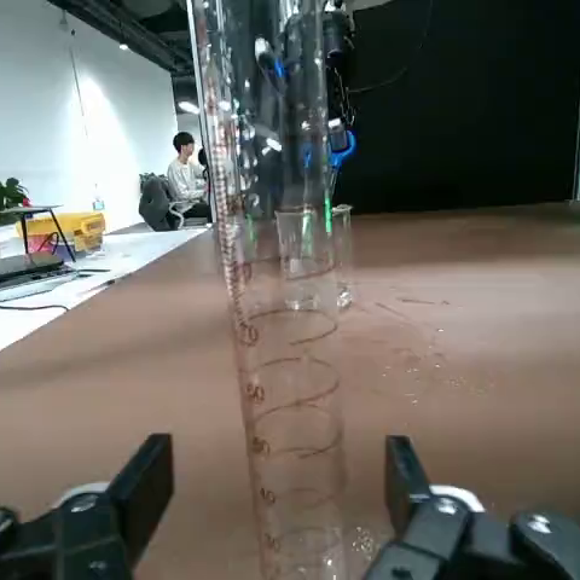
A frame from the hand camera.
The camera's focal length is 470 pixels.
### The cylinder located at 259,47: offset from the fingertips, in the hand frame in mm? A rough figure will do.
left 1, then up 112, then back 38

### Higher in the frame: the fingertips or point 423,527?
the fingertips

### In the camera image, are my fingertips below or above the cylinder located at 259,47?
below

